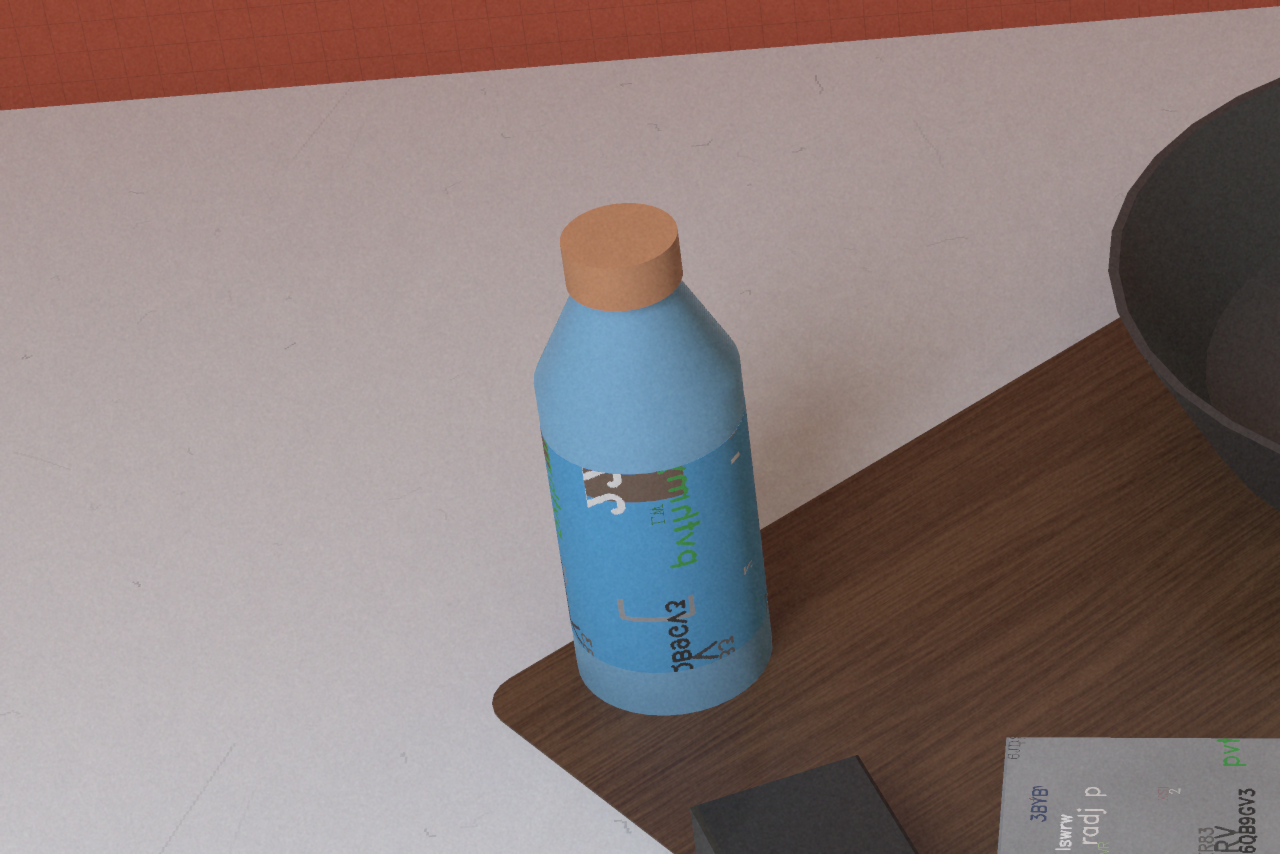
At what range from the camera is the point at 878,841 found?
0.89 meters

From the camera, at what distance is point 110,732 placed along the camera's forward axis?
3.255ft

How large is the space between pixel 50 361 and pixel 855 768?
352 millimetres

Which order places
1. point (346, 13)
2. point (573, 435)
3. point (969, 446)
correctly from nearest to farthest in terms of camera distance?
point (573, 435) < point (969, 446) < point (346, 13)

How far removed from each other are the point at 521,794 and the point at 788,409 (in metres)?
0.18

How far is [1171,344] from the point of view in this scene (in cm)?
104.6

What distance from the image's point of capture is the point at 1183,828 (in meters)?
0.87

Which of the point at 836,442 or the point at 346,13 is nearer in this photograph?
the point at 836,442

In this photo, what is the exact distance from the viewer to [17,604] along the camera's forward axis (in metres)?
1.04

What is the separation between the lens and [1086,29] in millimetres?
1239

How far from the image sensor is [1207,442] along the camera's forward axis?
1042 millimetres

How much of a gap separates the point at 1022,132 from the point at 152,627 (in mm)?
346

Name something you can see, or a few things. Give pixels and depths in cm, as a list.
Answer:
- bottle (650, 474): 92.3 cm

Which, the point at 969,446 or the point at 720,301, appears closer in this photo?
the point at 969,446

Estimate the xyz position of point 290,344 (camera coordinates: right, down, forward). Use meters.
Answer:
(-0.110, -0.026, 1.136)

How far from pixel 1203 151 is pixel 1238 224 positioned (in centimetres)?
2.5

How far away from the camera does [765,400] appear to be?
1084 mm

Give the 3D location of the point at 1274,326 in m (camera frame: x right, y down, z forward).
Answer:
(0.189, -0.030, 1.078)
